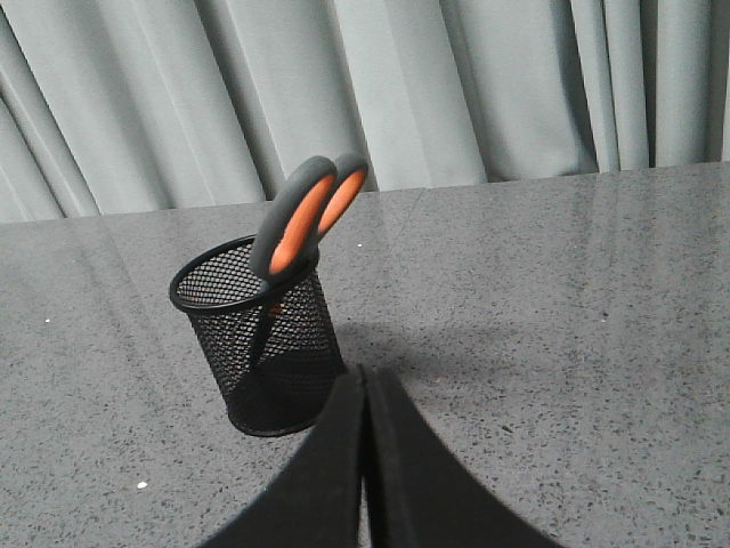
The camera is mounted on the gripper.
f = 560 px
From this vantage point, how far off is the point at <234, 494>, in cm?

30.6 centimeters

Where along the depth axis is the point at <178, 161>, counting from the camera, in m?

0.759 meters

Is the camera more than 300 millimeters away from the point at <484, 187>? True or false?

True

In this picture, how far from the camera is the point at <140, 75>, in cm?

71.3 centimeters

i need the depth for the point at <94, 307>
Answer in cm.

55.3 centimeters

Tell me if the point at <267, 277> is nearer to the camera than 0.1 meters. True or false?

False

